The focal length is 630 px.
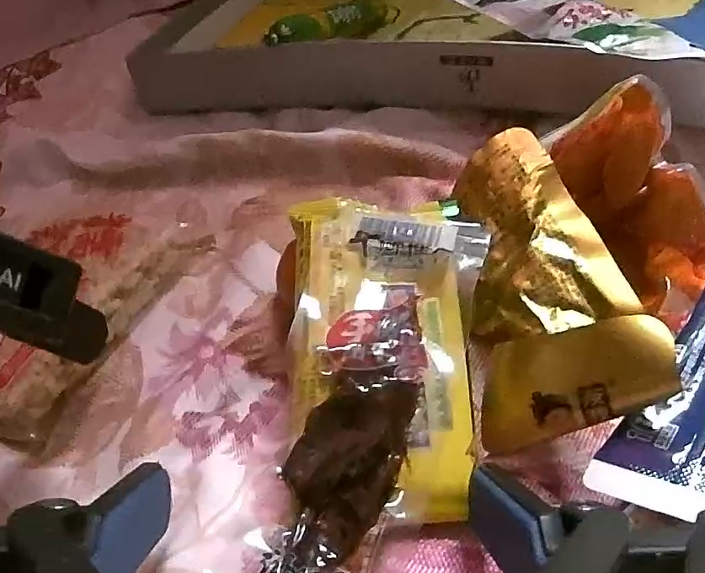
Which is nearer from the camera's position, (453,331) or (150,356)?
(453,331)

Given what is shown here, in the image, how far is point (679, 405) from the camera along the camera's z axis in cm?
14.8

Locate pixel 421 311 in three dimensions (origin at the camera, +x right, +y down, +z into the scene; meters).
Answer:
(0.020, 0.007, 0.184)

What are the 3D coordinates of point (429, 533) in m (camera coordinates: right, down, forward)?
(0.021, 0.066, 0.158)

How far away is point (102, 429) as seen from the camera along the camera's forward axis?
0.634 feet

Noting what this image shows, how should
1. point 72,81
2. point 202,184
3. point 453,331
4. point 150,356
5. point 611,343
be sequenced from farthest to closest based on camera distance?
point 72,81, point 202,184, point 150,356, point 453,331, point 611,343

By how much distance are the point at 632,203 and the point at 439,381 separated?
0.326ft

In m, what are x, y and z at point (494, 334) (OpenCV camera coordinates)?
(0.042, 0.014, 0.185)

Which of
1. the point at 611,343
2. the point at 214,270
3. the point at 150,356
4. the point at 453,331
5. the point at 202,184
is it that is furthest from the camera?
the point at 202,184

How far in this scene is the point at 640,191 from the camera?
0.671ft

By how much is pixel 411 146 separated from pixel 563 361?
0.14m

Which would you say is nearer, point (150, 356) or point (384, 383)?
point (384, 383)

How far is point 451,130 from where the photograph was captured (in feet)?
0.94

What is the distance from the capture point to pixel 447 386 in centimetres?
17.4

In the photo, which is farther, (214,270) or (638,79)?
(214,270)

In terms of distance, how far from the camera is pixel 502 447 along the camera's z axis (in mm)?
174

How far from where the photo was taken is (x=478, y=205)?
0.21 m

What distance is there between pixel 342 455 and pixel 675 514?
8.4 centimetres

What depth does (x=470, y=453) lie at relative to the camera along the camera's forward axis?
167 millimetres

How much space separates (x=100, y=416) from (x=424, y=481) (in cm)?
11.1

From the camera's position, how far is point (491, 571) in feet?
0.49

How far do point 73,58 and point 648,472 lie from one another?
1.422 ft

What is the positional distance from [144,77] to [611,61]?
23.7cm
